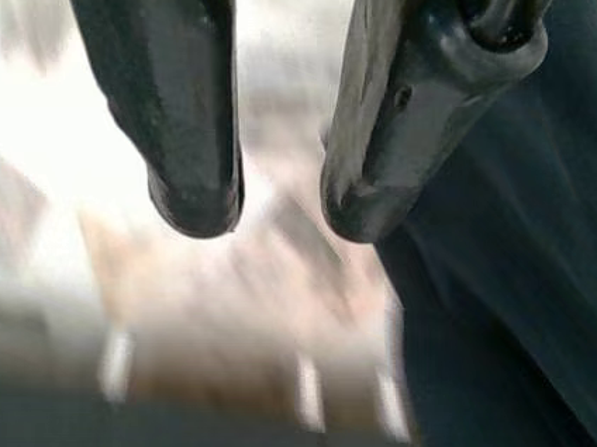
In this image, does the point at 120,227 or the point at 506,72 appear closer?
the point at 506,72

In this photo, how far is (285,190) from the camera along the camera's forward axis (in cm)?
95.2

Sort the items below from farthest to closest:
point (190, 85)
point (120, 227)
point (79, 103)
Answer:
point (120, 227)
point (79, 103)
point (190, 85)

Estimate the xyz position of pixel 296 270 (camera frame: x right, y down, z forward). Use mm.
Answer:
(-5, 89, 1067)

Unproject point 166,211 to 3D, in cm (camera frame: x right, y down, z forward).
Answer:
(-2.0, -0.2, 8.4)

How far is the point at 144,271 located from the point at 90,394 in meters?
0.26

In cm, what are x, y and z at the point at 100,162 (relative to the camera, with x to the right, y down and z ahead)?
(-32.0, -9.9, 90.8)

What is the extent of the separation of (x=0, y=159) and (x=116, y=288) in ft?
1.08

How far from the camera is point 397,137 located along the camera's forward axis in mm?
68

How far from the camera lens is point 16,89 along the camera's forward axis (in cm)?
83.0

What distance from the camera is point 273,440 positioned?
911 millimetres

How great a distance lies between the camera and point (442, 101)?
0.06m

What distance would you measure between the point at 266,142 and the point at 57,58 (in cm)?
32.6

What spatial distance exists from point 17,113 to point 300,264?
537mm

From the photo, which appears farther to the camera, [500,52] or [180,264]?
[180,264]

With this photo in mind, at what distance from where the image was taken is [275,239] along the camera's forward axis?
1019 millimetres

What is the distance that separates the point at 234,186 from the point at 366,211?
0.81 inches

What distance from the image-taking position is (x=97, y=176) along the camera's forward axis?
92.5 centimetres

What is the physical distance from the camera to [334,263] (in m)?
1.06

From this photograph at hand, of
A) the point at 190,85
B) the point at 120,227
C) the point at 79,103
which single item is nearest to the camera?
the point at 190,85

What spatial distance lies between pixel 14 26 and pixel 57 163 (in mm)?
217

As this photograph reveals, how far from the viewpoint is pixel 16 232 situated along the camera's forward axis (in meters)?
0.99

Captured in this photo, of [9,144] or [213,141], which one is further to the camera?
[9,144]
